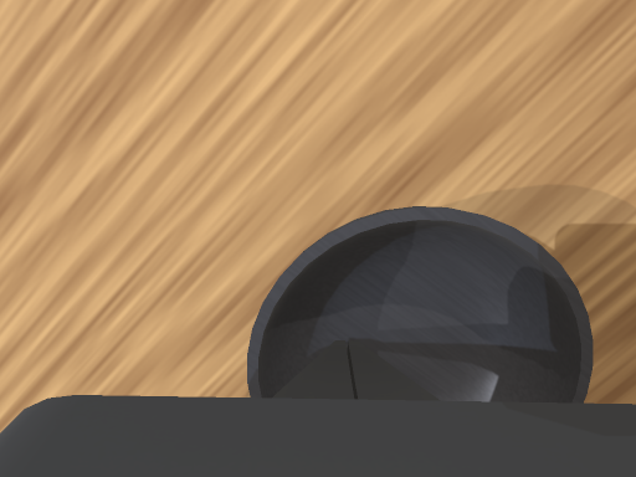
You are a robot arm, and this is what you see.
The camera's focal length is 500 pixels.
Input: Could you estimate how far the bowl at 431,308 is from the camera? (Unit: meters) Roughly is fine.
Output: 0.15 m
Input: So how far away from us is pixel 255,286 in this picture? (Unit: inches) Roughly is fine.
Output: 6 in
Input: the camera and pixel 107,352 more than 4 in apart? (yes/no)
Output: Yes
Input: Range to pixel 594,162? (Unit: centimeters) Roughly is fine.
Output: 14 cm
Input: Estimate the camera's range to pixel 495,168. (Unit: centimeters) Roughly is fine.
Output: 14 cm
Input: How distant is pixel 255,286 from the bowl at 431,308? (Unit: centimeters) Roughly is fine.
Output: 5 cm
